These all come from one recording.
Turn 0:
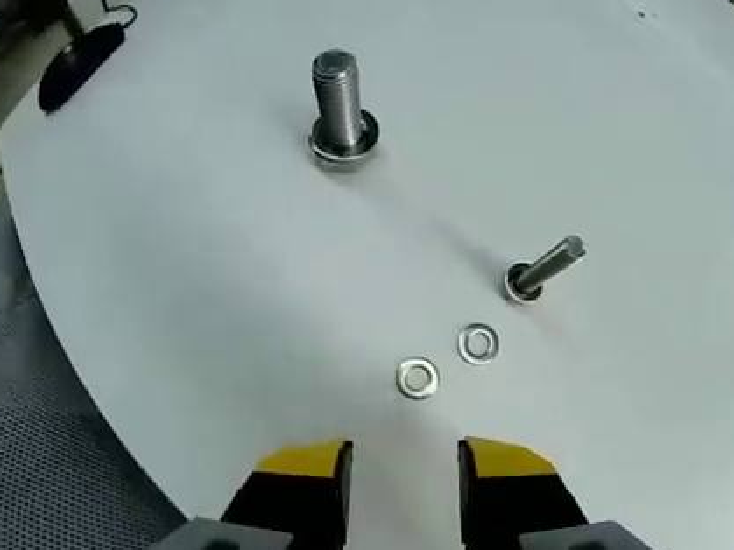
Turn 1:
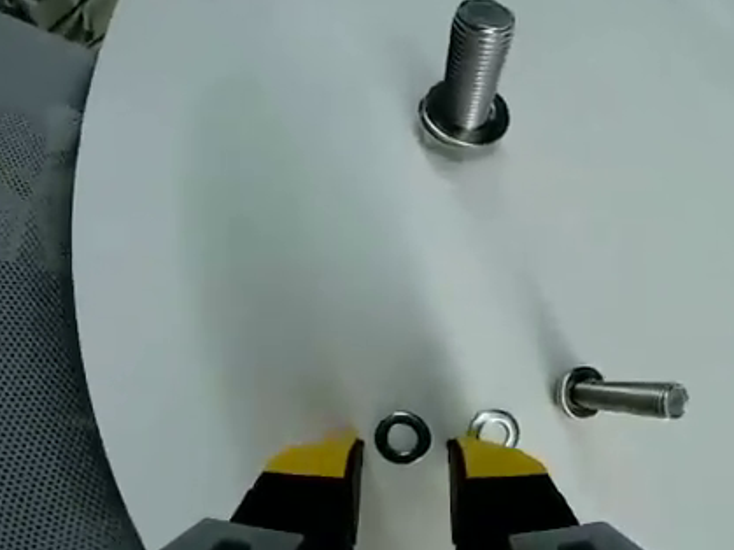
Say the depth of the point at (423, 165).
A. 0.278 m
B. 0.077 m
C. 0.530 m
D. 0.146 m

D. 0.146 m

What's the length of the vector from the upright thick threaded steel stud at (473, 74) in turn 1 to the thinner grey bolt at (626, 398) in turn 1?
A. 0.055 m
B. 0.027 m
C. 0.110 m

C. 0.110 m

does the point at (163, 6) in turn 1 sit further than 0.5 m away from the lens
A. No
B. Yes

A. No

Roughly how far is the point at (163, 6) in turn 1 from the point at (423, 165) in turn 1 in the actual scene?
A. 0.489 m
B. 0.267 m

B. 0.267 m

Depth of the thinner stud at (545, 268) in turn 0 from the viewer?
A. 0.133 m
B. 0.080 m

A. 0.133 m

